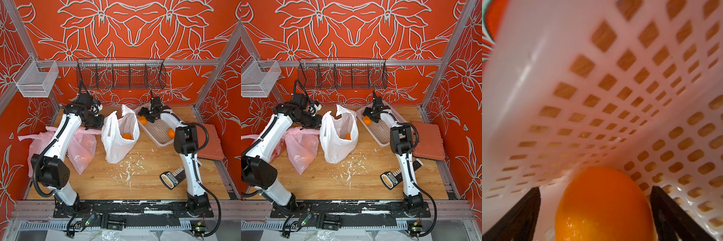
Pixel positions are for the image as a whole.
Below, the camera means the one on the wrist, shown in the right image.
fingertip distance (the orange at (603, 208)) (cm) ... 1.3
